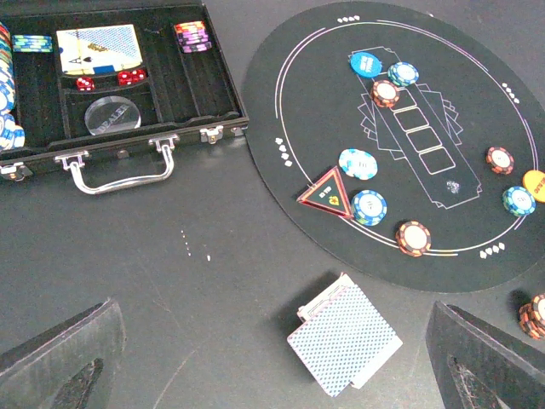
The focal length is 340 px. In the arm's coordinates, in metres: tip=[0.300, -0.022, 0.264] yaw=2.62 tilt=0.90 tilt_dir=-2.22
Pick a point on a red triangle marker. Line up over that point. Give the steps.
Red triangle marker: at (326, 196)
Spot straight below the gripper: (235, 351)
Error right in the picture ≈ 0.098 m
Error up in the picture ≈ 0.173 m
Picture right, in the arm's axes = (cos(yaw), sin(yaw)) = (cos(2.62), sin(2.62)) = (-0.867, 0.498)
Picture up, in the arm's axes = (-sin(yaw), cos(yaw)) = (-0.498, -0.867)
Move = error right * picture right + error up * picture up = 0.098 * (-0.867, 0.498) + 0.173 * (-0.498, -0.867) = (-0.171, -0.101) m
Target = tip + move = (0.300, -0.022) + (-0.171, -0.101) = (0.129, -0.123) m
Length of the move = sqrt((-0.171)^2 + (-0.101)^2) = 0.199 m
Lined up to begin with (within 0.02 m)? 0.199 >= 0.02, so no
